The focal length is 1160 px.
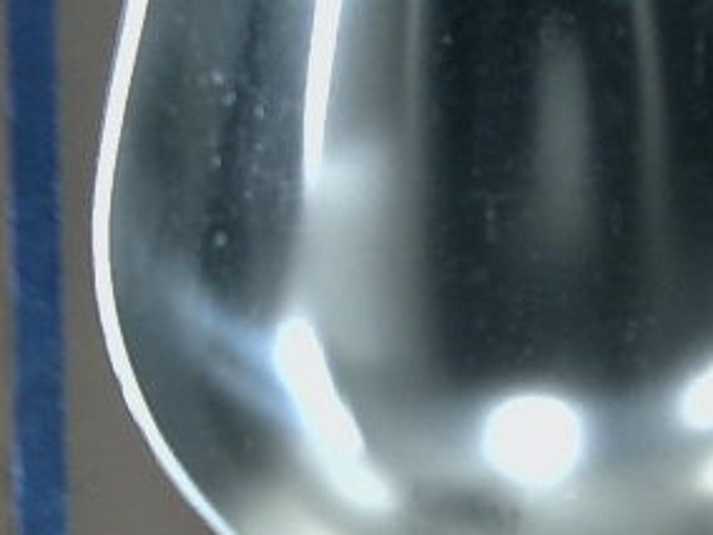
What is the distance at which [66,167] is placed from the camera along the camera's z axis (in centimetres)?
22.7

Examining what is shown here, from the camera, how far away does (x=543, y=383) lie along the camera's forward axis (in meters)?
0.16

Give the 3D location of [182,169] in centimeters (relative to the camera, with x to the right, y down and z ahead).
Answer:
(-2.2, -1.2, 15.2)

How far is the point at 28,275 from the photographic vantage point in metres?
0.23

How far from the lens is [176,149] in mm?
152

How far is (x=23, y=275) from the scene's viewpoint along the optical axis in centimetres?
22.6

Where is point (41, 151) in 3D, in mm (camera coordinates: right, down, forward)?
(-59, -22, 228)

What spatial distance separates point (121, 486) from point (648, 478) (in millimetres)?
109

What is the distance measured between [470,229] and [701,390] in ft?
0.13

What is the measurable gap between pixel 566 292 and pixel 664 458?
2.6 cm

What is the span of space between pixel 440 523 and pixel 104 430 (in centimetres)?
9.4

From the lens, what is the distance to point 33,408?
0.22 meters

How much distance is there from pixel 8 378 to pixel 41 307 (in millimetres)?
15

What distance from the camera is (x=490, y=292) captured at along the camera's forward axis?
0.16 metres

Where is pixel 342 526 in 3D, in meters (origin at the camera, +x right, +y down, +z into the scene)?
(-0.002, 0.033, 0.147)

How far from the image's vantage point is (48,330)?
225 millimetres

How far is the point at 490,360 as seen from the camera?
0.16m

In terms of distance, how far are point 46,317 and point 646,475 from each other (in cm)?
12.3
